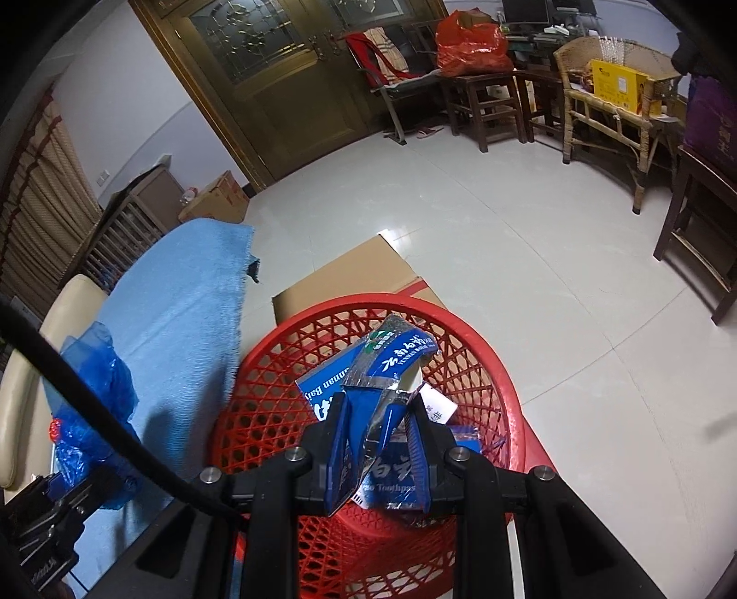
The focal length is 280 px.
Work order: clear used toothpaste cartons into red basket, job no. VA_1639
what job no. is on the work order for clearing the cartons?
The job number is VA_1639.
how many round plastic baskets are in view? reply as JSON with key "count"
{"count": 1}
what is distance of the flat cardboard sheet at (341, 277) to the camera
1.4ft
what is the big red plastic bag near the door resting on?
a dark wooden stool
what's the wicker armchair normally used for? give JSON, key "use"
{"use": "sitting on"}
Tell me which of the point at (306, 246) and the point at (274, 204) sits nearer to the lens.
the point at (306, 246)
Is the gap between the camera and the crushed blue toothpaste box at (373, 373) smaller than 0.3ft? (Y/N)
N
